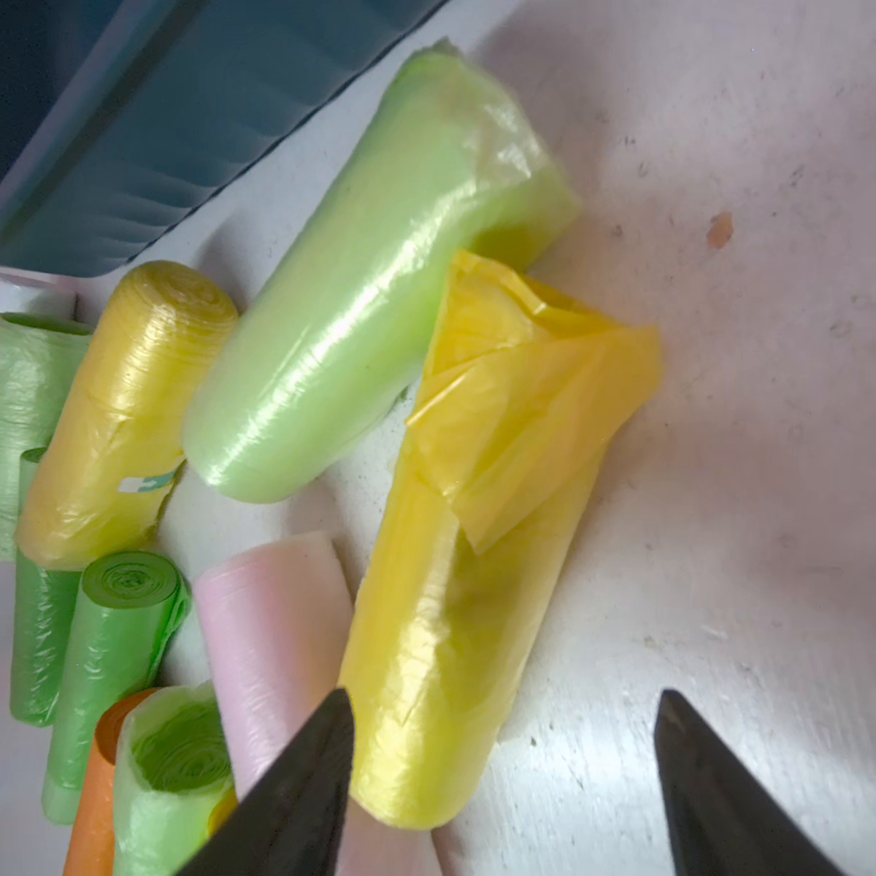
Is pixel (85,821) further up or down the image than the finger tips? In the image, pixel (85,821) appears further down.
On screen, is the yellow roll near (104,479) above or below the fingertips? In the camera image, the yellow roll near (104,479) is above the fingertips.
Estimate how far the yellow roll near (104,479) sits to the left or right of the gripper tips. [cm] 18.6cm to the left, more or less.
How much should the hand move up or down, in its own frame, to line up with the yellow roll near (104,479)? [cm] Go 3.0cm down.
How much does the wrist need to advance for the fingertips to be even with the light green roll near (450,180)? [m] It's 0.071m.
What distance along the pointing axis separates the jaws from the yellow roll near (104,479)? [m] 0.132m ahead.
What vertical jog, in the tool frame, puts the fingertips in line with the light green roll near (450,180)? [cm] The gripper should go 8.7cm up.
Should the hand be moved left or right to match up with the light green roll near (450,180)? Left for the light green roll near (450,180).
